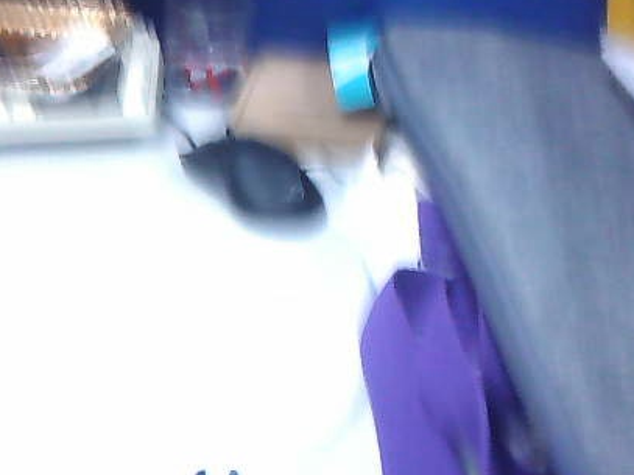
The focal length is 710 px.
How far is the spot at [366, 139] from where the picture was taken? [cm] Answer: 50.9 centimeters.
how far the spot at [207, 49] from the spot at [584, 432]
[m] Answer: 0.457 meters.
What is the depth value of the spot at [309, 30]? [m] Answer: 0.624 meters.
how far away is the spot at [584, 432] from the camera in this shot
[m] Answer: 0.211 meters.
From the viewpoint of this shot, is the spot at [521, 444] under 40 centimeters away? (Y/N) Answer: Y.
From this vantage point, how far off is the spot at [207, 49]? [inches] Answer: 22.8 inches.
